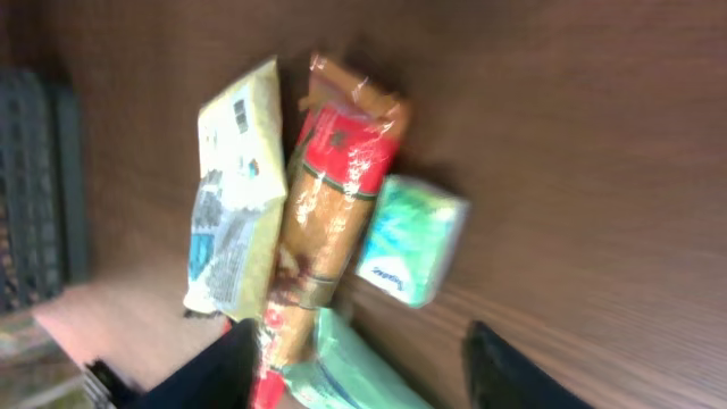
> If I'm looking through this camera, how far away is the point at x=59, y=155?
0.548 m
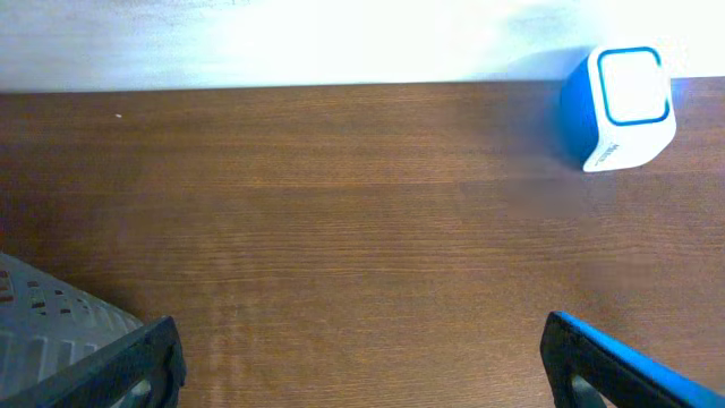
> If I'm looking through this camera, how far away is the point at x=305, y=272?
0.388 m
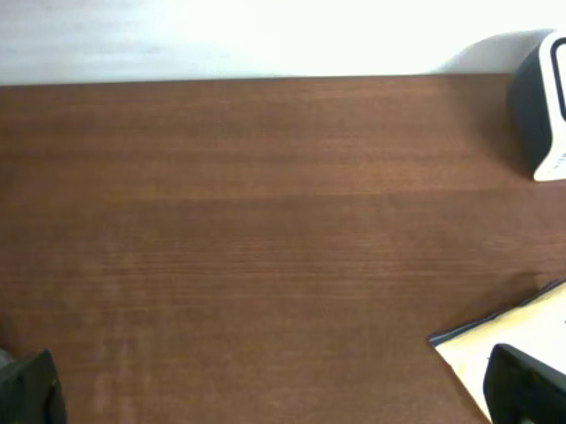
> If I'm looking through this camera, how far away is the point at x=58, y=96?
0.474 m
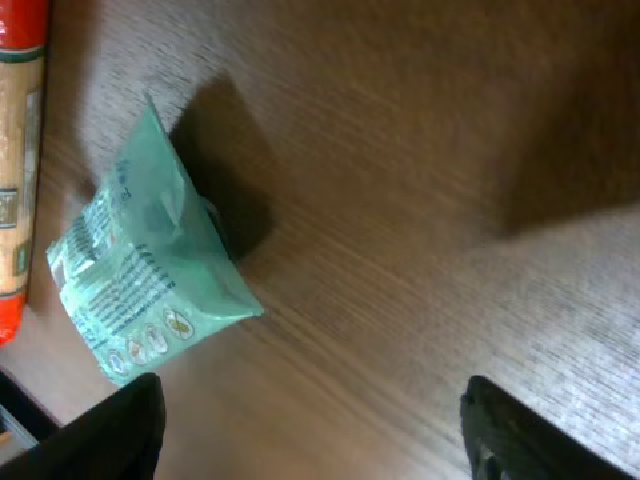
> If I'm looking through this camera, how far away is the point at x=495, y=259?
0.114 m
